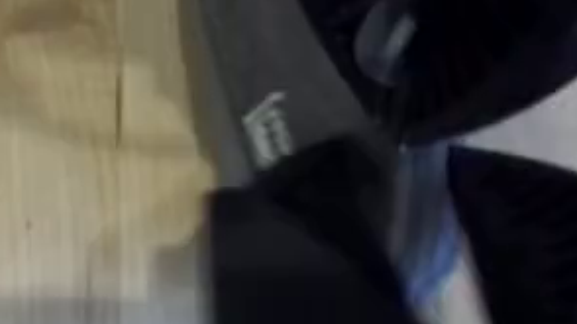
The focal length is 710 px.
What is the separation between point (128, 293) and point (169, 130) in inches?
2.56

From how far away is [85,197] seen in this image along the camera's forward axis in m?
0.269

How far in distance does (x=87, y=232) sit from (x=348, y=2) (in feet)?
0.470

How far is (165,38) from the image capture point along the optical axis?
29.3 cm

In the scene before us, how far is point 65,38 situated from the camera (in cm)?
28.6

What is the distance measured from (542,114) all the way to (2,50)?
0.749 ft

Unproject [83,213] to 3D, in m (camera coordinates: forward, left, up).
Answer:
(0.267, 0.078, -0.019)

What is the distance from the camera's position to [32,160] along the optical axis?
0.883 feet

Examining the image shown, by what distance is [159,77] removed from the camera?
0.945 feet

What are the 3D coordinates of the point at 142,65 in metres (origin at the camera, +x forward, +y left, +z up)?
(0.288, 0.060, 0.039)

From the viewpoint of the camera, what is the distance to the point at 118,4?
0.294 m

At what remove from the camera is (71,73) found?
0.924 feet

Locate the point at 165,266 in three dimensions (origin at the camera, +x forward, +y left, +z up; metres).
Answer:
(0.267, 0.046, -0.039)

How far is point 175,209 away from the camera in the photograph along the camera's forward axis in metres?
0.274

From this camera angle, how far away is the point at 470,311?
28.2 cm

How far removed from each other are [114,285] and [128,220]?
2.4 centimetres
